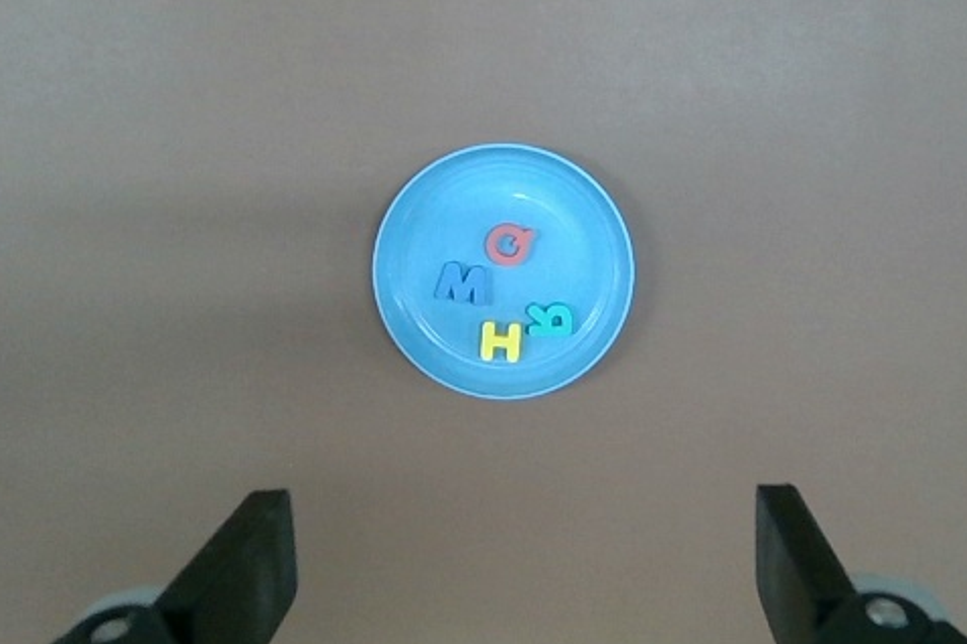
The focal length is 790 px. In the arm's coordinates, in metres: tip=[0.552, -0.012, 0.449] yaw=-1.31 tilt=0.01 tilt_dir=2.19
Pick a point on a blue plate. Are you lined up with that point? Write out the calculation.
Blue plate: at (584, 229)
Going straight down, the gripper lands at: (567, 219)
Offset right in the image ≈ 0.013 m
Offset up in the image ≈ -0.008 m
Image right, in the arm's axes = (cos(yaw), sin(yaw)) = (cos(-1.31), sin(-1.31)) = (0.258, -0.966)
Image up, in the arm's axes = (-sin(yaw), cos(yaw)) = (0.966, 0.258)
Move = offset right × image right + offset up × image up = 0.013 × (0.258, -0.966) + (-0.008) × (0.966, 0.258) = (-0.004, -0.015) m
Goal = tip + move = (0.552, -0.012) + (-0.004, -0.015) = (0.548, -0.027) m
Length of the move = √((-0.004)² + (-0.015)²) = 0.016 m
Lined up (within 0.02 m)? 0.016 < 0.02, so yes
